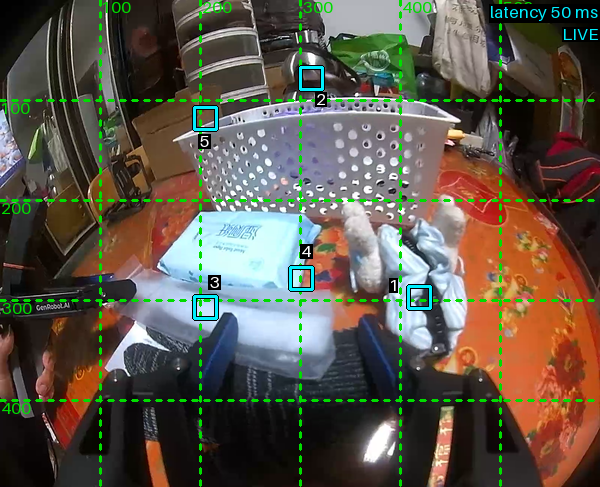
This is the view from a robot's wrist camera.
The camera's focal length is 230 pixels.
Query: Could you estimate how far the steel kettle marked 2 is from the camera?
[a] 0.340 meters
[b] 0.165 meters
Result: a
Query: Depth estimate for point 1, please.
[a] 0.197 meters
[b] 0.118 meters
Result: b
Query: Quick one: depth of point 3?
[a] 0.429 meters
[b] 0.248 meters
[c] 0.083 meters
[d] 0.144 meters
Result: d
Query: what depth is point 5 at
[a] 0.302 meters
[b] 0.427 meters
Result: b
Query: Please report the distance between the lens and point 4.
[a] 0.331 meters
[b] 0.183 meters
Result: b
